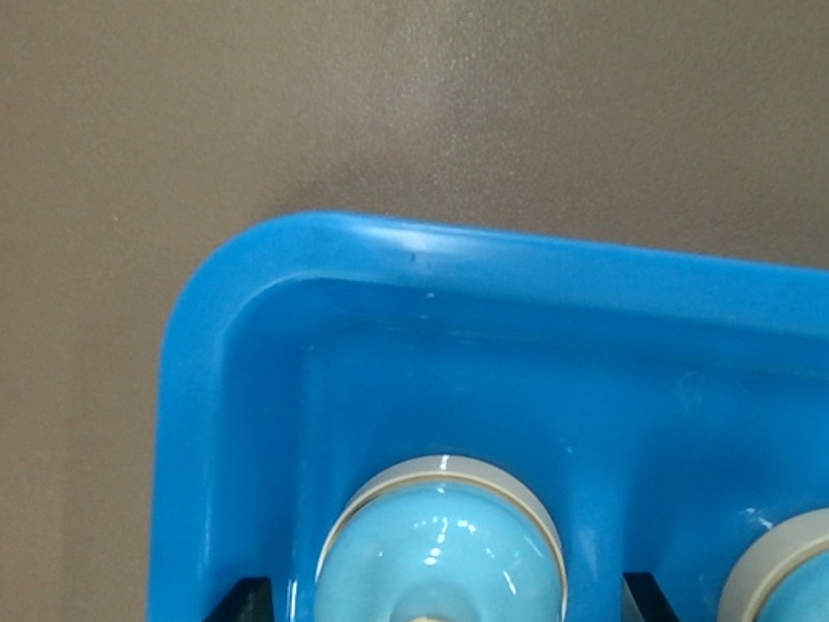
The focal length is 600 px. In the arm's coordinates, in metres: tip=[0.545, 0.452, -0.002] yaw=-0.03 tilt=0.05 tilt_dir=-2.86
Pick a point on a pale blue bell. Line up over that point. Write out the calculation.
Pale blue bell: at (439, 587)
Where the gripper would land: (446, 584)
Offset right in the image ≈ 0.003 m
Offset up in the image ≈ 0.020 m
Image right, in the arm's axes = (cos(yaw), sin(yaw)) = (cos(-0.03), sin(-0.03)) = (1.000, -0.030)
Image up, in the arm's axes = (-sin(yaw), cos(yaw)) = (0.030, 1.000)
Move = offset right * image right + offset up * image up = 0.003 * (1.000, -0.030) + 0.020 * (0.030, 1.000) = (0.004, 0.020) m
Goal = tip + move = (0.545, 0.452) + (0.004, 0.020) = (0.549, 0.472) m
Length of the move = sqrt(0.004^2 + 0.020^2) = 0.02040 m
Already lined up (within 0.02 m)? 0.02040 >= 0.02, so no
